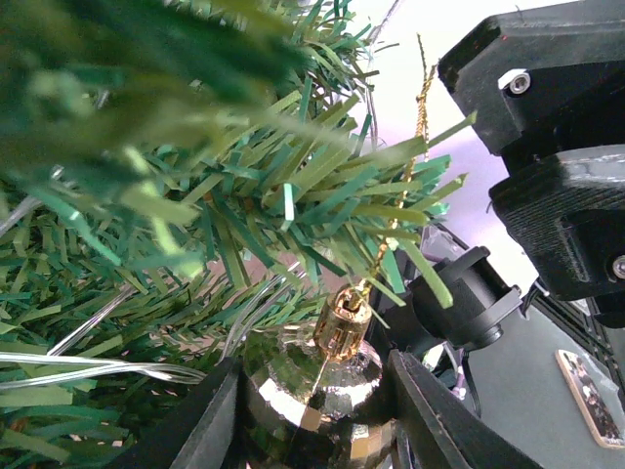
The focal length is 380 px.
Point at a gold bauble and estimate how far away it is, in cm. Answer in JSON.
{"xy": [317, 405], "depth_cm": 7.5}
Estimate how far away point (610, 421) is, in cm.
61.5
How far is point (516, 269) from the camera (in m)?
0.370
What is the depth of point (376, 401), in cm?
7.9
